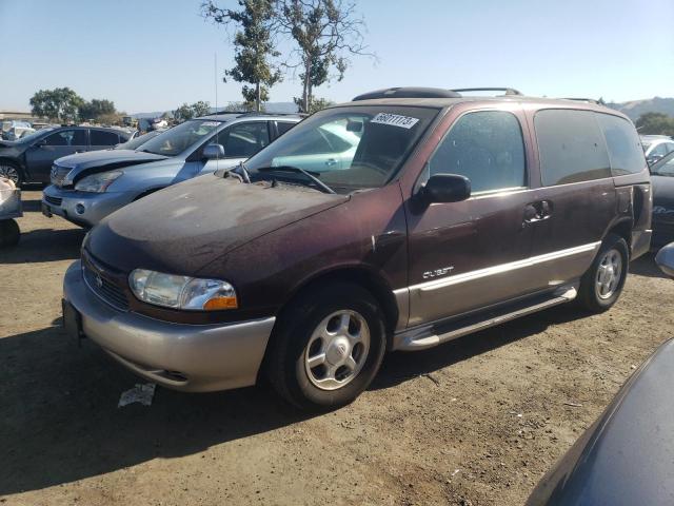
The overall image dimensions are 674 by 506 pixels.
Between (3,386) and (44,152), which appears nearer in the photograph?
(3,386)

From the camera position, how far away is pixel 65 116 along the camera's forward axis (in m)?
57.3

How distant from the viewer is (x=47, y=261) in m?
6.14

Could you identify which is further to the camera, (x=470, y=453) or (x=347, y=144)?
(x=347, y=144)

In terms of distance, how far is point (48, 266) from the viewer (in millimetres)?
5953

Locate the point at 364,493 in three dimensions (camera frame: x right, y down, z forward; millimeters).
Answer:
(126, 1084, 2498)

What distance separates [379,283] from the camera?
3186mm

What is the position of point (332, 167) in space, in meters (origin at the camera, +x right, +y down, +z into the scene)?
(-0.03, -0.57, 3.68)

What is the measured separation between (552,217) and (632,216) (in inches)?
52.7

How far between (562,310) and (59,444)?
166 inches

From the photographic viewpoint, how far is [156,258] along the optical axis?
9.11 feet

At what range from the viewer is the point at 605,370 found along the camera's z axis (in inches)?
152

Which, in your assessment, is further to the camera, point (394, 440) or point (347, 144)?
point (347, 144)

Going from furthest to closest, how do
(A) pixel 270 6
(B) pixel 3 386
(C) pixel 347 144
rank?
1. (A) pixel 270 6
2. (C) pixel 347 144
3. (B) pixel 3 386

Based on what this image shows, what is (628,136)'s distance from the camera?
5.12m

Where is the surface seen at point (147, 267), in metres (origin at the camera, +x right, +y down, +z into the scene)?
(-0.94, 0.07, 2.76)

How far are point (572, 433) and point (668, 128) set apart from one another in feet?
124

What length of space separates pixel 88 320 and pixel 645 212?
4.76 m

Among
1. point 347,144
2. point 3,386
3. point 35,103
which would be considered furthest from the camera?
point 35,103

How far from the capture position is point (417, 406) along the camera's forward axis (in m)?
3.26

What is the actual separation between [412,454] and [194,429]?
45.4 inches

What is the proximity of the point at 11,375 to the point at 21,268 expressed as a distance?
2833 millimetres

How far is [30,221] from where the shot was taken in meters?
8.59
